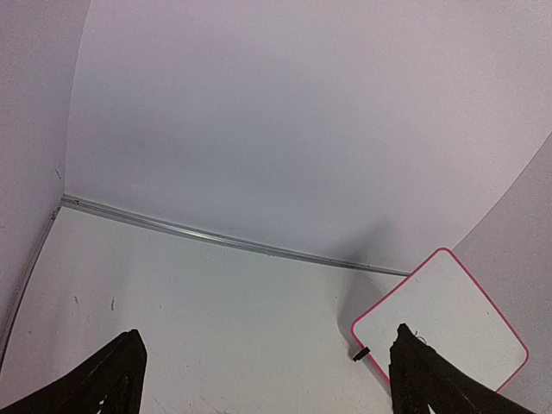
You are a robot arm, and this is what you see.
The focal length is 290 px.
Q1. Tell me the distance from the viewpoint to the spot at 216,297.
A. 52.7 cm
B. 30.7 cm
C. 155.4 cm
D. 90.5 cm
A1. A

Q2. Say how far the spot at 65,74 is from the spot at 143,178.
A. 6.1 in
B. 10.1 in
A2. B

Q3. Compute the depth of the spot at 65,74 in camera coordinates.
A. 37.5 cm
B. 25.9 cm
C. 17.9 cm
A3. A

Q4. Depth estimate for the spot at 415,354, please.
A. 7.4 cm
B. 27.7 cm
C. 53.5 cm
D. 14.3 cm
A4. A

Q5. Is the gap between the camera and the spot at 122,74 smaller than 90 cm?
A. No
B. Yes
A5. B

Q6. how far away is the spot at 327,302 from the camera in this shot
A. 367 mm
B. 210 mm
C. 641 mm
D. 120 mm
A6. C

